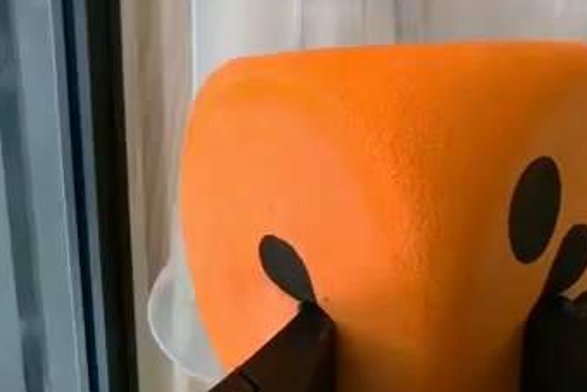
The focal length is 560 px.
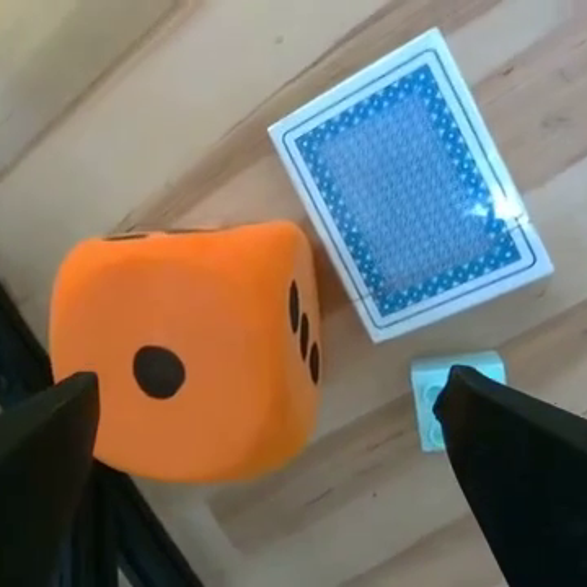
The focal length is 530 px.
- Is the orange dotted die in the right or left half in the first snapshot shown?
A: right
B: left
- A: right
